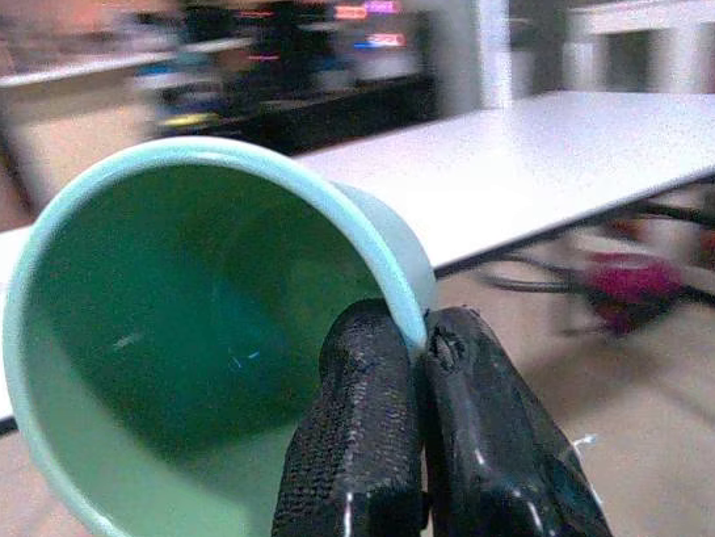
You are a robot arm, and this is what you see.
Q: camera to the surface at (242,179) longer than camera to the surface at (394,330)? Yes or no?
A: yes
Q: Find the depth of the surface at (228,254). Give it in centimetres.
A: 14.3
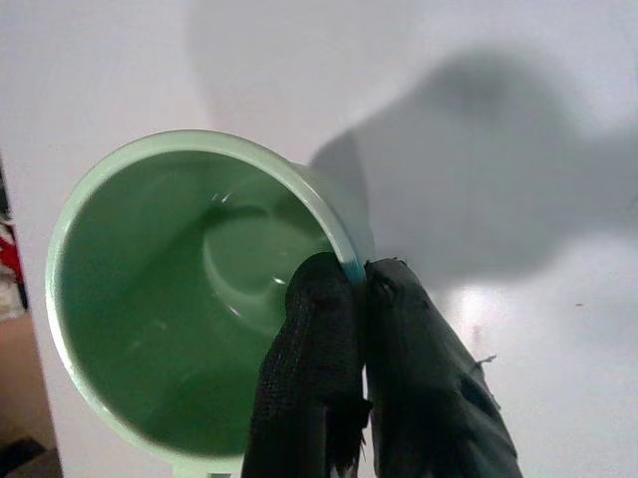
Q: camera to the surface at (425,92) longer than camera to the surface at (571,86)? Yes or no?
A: yes
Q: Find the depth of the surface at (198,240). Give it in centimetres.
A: 16.3
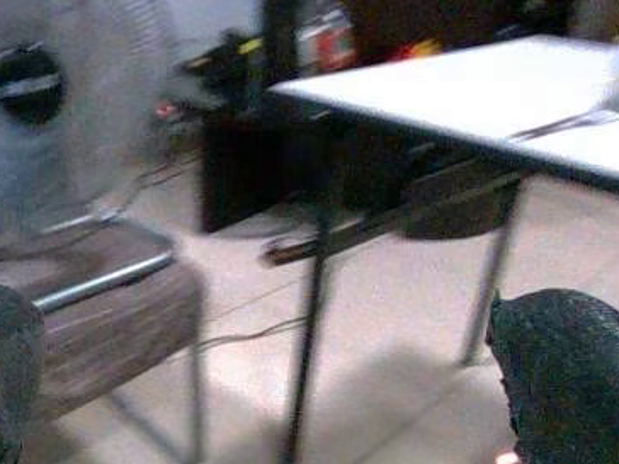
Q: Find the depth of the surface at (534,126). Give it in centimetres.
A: 78.3
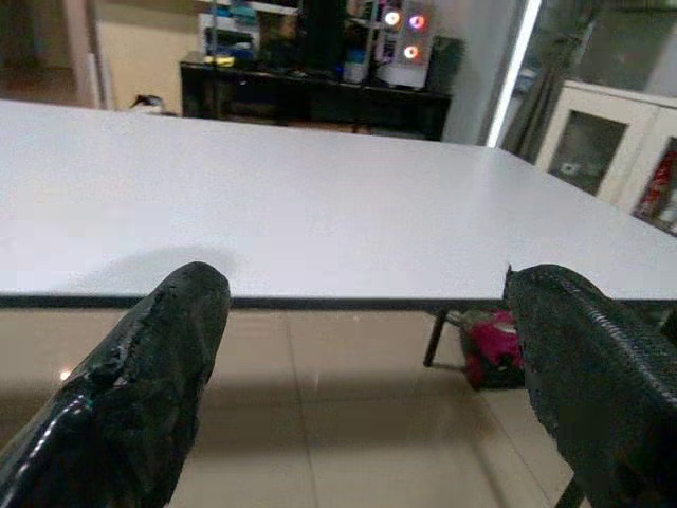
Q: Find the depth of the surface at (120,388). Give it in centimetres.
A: 6.1
